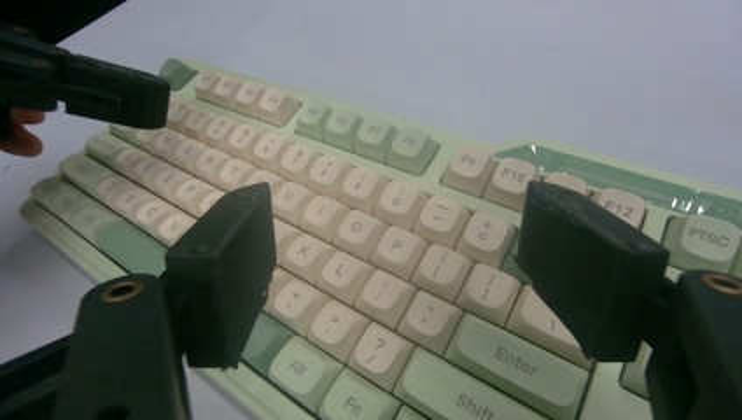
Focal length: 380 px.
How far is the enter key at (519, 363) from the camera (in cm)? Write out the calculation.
True size ≈ 1.7 cm
Edges: (505, 393), (529, 344)
Size in pixels = √((529 - 505)² + (393 - 344)²) = 55 px
Depth = focal length · true size / size in pixels = 380 · 1.7 / 55 = 11.7 cm
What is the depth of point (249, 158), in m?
0.194
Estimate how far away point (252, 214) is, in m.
0.087
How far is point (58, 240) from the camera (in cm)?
19.5
